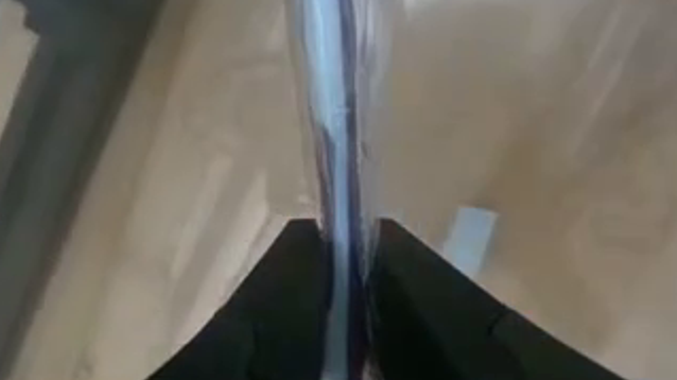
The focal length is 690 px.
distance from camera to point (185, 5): 17.3 cm
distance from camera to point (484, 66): 16.4 cm
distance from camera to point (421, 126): 16.9 cm
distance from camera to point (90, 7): 16.5 cm
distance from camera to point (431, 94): 16.8 cm
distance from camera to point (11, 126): 16.8 cm
